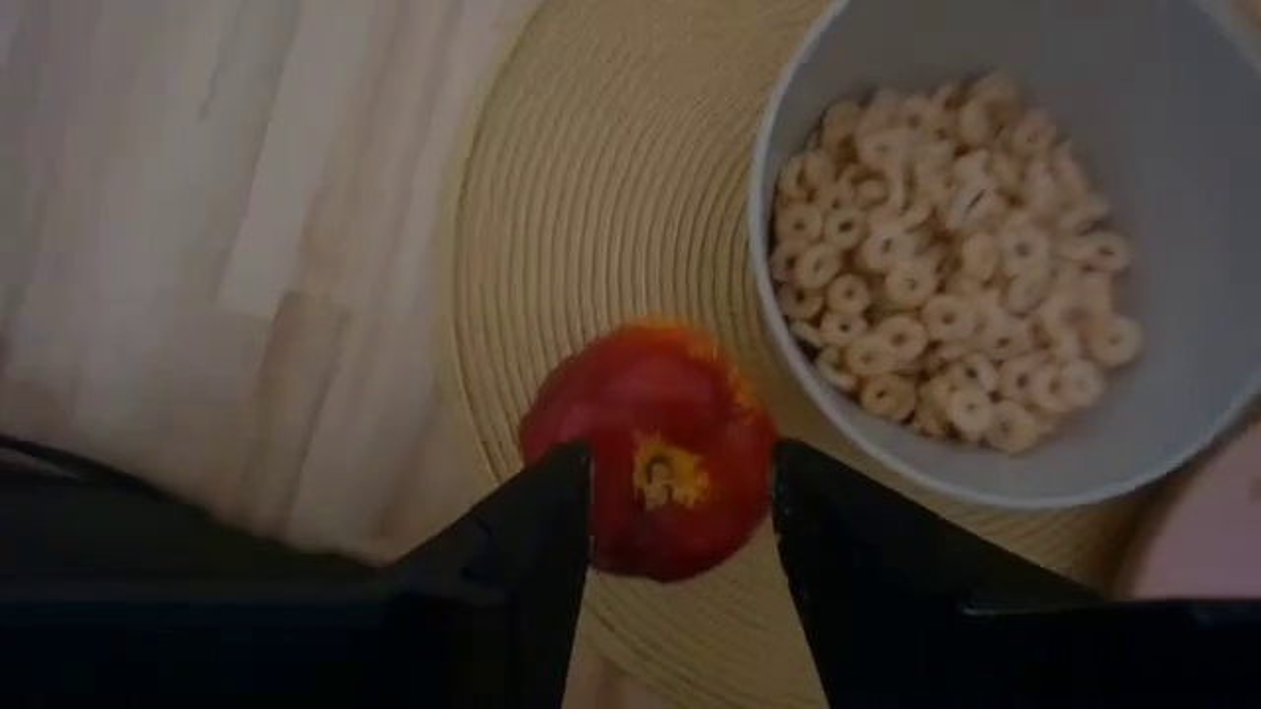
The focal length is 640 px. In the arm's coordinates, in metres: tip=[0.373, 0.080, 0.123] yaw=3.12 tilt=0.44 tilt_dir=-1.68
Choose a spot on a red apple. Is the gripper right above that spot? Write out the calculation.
Red apple: pixel (651, 451)
Going straight down, the gripper lands at: (669, 455)
Error right in the picture ≈ -0.004 m
Error up in the picture ≈ 0.001 m
Picture right, in the arm's axes = (cos(yaw), sin(yaw)) = (cos(3.12), sin(3.12)) = (-1.000, 0.022)
Picture up, in the arm's axes = (-sin(yaw), cos(yaw)) = (-0.022, -1.000)
Move = error right × picture right + error up × picture up = -0.004 × (-1.000, 0.022) + 0.001 × (-0.022, -1.000) = (0.004, -0.001) m
Goal = tip + move = (0.373, 0.080) + (0.004, -0.001) = (0.377, 0.079) m
Distance to move = √(0.004² + (-0.001)²) = 0.004 m
Lined up (within 0.02 m)? 0.004 < 0.02, so yes
